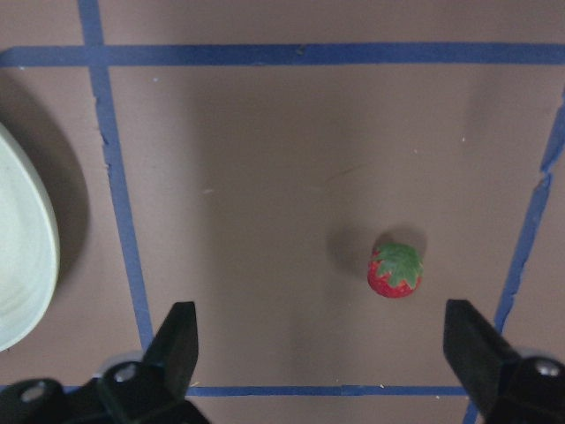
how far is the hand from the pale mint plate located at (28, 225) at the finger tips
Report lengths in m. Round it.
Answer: 0.17 meters
